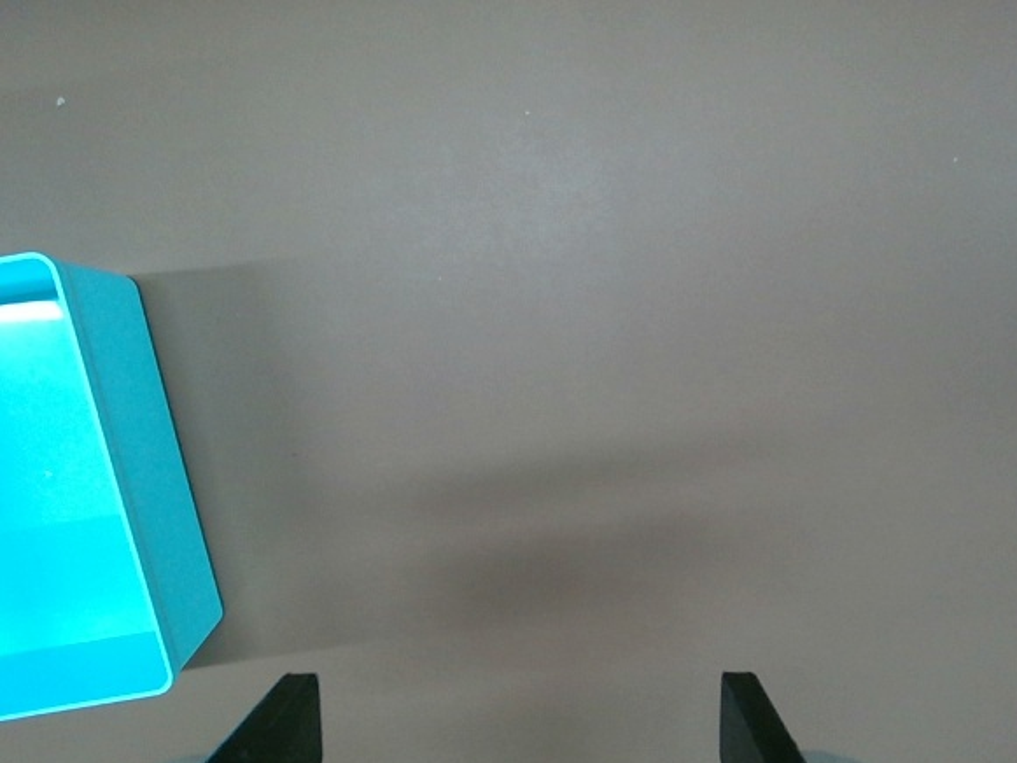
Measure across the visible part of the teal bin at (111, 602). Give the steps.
Physical size ≈ 31.8 cm
Edges: (111, 273), (111, 700)
Apparent size = 700 − 273 = 427 px
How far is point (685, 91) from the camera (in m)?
0.52
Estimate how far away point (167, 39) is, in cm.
50.6
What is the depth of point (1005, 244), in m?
0.55
